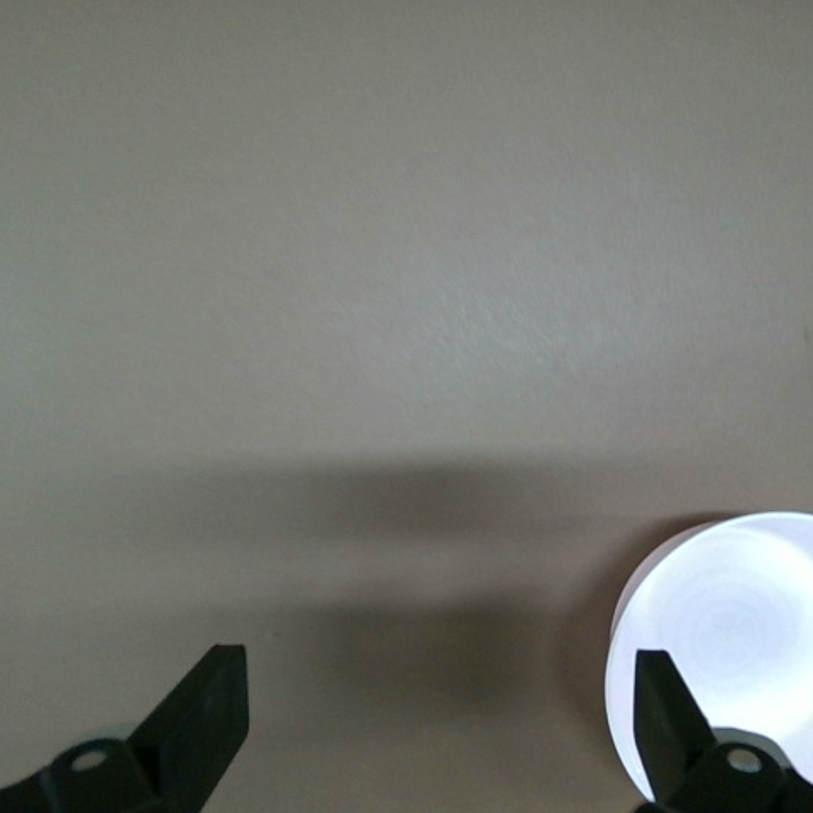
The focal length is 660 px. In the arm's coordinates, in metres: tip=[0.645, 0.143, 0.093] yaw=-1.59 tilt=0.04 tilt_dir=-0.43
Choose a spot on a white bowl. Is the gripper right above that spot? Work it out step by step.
White bowl: pixel (796, 630)
Where the gripper would land: (455, 555)
Error right in the picture ≈ 0.140 m
Error up in the picture ≈ -0.034 m
Picture right, in the arm's axes = (cos(yaw), sin(yaw)) = (cos(-1.59), sin(-1.59)) = (-0.019, -1.000)
Picture up, in the arm's axes = (-sin(yaw), cos(yaw)) = (1.000, -0.019)
Move = error right * picture right + error up * picture up = 0.140 * (-0.019, -1.000) + (-0.034) * (1.000, -0.019) = (-0.037, -0.139) m
New position = tip + move = (0.645, 0.143) + (-0.037, -0.139) = (0.608, 0.004) m
Length of the move = sqrt((-0.037)^2 + (-0.139)^2) = 0.144 m
Lined up (within 0.02 m)? 0.144 >= 0.02, so no
